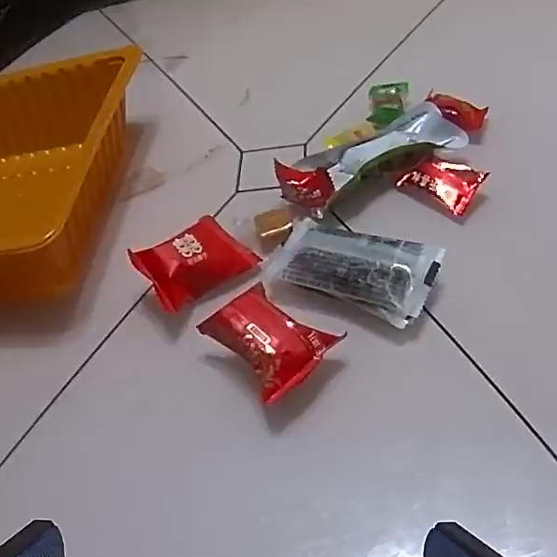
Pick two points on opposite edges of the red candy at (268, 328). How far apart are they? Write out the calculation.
Actual size: about 5.3 cm
Opposite edges: (239, 295), (308, 374)
Size in pixels = sqrt((308 - 239)^2 + (374 - 295)^2) = 105 px
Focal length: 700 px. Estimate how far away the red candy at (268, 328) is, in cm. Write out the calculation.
Depth = focal length * actual size / size in pixels = 700 * 5.3 / 105 = 35.3 cm
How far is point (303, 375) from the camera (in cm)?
32.8
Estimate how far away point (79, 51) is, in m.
0.660
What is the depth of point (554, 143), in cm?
41.9
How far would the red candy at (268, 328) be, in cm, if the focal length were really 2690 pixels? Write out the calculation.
Depth = focal length * actual size / size in pixels = 2690 * 5.3 / 105 = 135.8 cm
